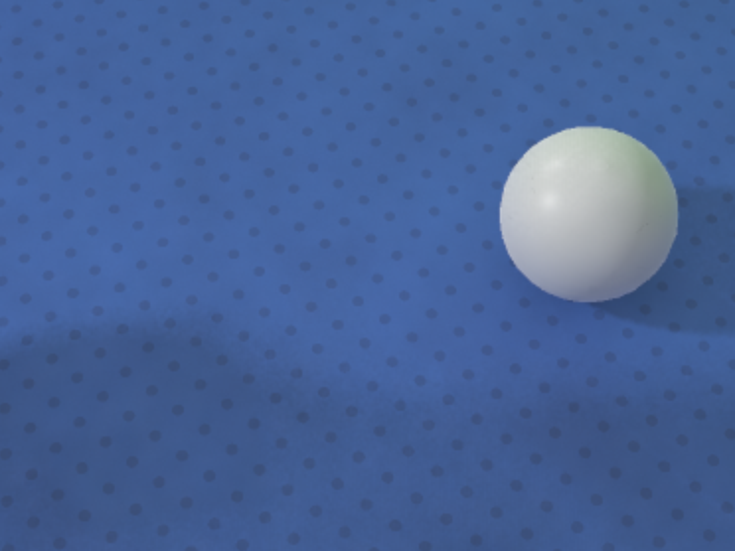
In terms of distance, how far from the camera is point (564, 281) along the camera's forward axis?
0.51m

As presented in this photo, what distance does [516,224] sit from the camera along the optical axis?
51.5 centimetres

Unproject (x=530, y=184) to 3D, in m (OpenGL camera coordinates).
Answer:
(0.060, 0.033, -0.511)

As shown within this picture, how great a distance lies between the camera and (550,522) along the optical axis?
0.51 metres

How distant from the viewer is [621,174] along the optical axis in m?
0.50

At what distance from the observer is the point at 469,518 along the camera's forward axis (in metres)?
0.51

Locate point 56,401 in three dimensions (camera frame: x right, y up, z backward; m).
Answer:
(-0.118, -0.048, -0.522)

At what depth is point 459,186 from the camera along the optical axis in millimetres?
575

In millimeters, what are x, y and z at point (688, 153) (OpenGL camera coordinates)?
(135, 52, -587)

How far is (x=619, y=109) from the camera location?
1.959 ft

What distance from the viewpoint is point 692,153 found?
1.926 ft

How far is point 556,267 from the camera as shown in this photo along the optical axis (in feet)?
1.67
